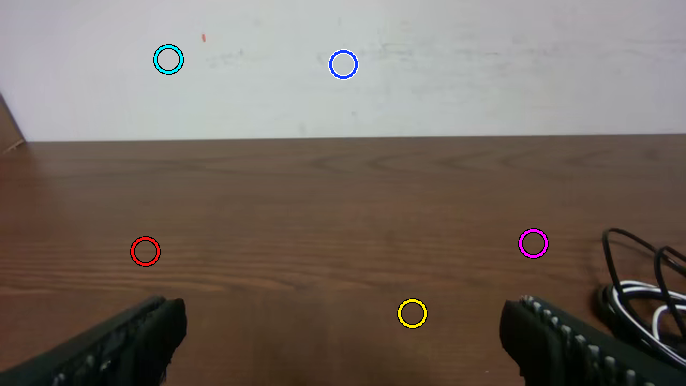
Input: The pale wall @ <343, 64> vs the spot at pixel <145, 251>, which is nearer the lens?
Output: The spot at pixel <145, 251>
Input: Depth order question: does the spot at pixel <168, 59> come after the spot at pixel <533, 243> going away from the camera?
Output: Yes
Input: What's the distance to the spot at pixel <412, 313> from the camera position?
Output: 0.294 metres
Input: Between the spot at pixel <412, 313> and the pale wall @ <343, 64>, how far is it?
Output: 0.397 metres
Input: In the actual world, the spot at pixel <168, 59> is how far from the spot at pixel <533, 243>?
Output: 0.565 metres
